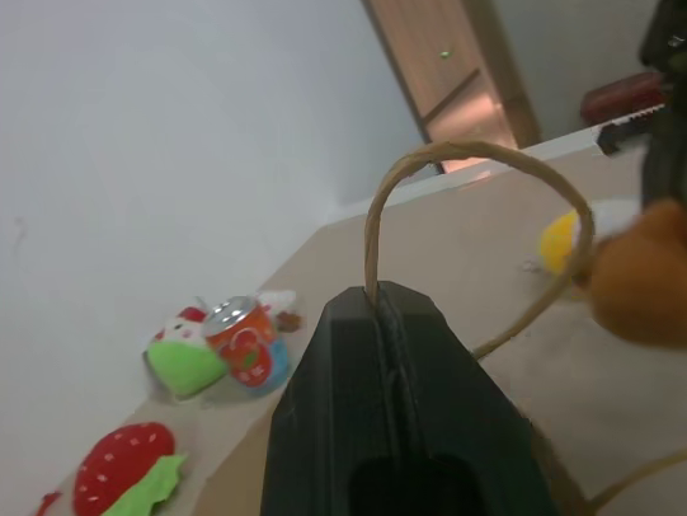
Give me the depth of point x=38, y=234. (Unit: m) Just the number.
0.579
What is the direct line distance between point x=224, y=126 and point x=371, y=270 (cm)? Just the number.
77.8
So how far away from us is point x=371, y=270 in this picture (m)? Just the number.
0.109
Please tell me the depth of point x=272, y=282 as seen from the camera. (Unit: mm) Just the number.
799
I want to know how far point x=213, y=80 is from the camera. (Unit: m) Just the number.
0.832
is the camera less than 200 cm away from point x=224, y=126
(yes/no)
Yes
